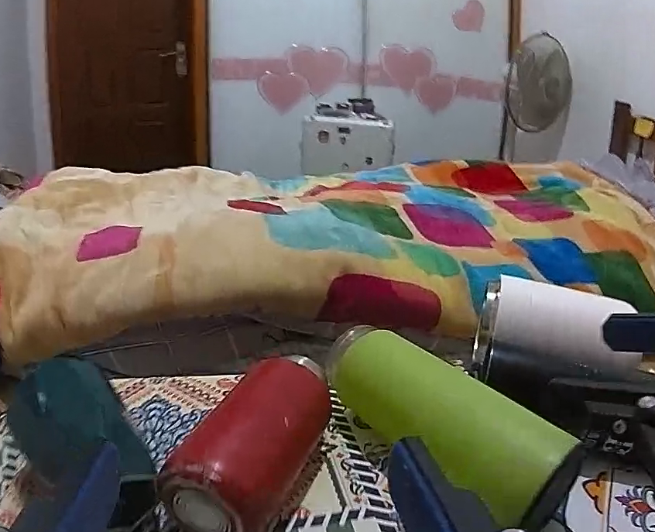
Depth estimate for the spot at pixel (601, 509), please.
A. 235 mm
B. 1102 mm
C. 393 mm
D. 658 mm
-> A
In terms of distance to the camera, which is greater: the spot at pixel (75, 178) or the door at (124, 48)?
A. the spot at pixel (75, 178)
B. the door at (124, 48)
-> B
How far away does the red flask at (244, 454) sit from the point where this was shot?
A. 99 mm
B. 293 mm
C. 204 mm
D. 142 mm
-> C
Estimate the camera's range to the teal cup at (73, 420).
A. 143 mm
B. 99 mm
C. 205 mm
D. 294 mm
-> C
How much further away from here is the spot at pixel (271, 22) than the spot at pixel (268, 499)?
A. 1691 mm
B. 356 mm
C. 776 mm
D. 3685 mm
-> A
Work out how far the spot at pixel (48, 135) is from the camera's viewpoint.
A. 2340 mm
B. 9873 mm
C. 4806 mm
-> A
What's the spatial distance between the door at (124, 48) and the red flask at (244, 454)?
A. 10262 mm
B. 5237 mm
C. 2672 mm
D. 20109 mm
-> C
